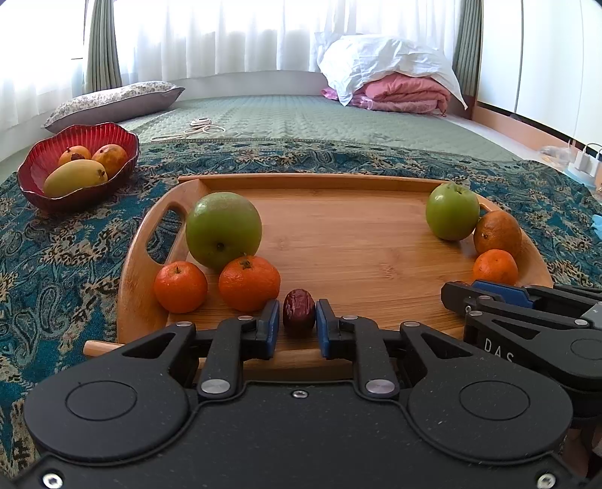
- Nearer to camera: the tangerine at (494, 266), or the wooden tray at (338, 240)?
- The tangerine, I think.
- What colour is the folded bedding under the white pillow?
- The folded bedding is pink.
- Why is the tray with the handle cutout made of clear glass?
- It isn't glass; the tray looks like it's made of wood.
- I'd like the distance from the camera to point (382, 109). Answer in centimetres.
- I'd say 112.9 cm.
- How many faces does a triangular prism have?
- Five faces
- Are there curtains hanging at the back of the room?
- Yes, there are curtains along the back of the room.
